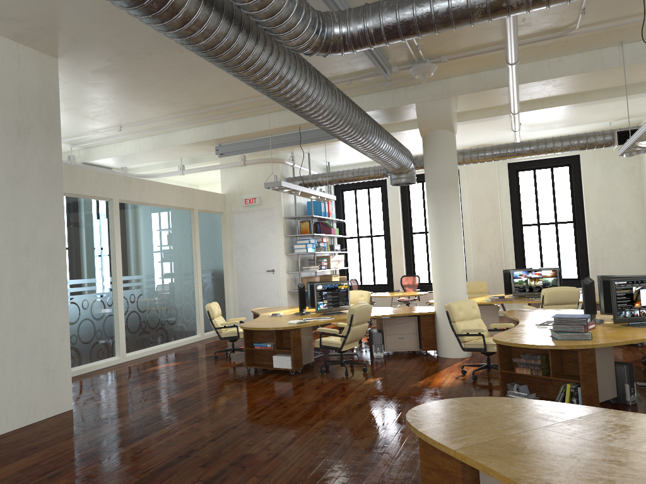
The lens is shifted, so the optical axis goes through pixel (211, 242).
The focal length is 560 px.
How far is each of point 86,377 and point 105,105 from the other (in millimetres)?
4466

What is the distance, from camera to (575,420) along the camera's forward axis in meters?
3.06

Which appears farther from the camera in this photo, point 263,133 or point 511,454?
point 263,133

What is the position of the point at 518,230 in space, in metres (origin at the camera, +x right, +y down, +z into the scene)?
(7.99, -0.30, 14.54)

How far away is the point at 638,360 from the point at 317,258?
7.83 metres

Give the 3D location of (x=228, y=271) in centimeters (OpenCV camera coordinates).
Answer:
(44, 75, 1424)

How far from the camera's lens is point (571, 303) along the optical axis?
943cm

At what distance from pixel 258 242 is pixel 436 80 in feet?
20.2

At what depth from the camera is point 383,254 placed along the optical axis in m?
21.9

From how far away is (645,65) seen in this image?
7.77 meters

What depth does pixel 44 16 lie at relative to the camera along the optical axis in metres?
5.95

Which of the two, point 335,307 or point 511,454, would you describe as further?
point 335,307

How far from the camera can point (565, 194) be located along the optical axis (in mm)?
20658

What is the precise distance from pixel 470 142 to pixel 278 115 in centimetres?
652

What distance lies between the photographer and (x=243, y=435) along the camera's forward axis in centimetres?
551

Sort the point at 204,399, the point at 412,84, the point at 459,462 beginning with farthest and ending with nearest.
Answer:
the point at 412,84 > the point at 204,399 > the point at 459,462

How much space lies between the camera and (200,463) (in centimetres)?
480

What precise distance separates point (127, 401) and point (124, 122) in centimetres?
538

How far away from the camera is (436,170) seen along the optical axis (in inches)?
360

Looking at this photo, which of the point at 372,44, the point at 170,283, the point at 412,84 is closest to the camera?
the point at 372,44

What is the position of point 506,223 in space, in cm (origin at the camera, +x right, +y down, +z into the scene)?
(766, -48, 1450)

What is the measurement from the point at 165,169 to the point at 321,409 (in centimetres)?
951

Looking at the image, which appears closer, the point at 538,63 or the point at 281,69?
the point at 281,69
